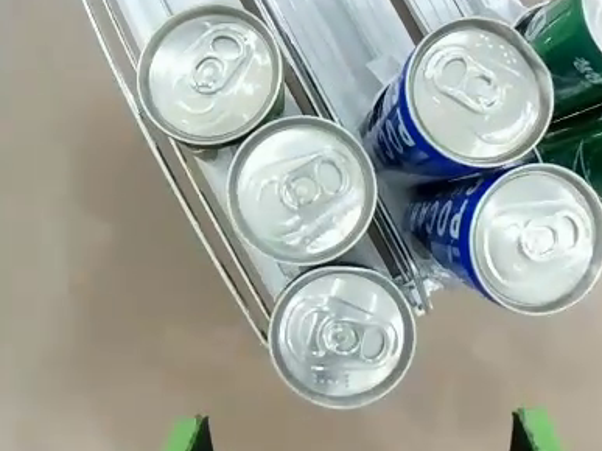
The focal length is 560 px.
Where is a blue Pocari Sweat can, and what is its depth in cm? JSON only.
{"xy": [465, 111], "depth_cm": 17.6}
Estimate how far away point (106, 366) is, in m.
0.305
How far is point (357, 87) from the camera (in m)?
0.304
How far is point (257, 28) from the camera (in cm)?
18.2
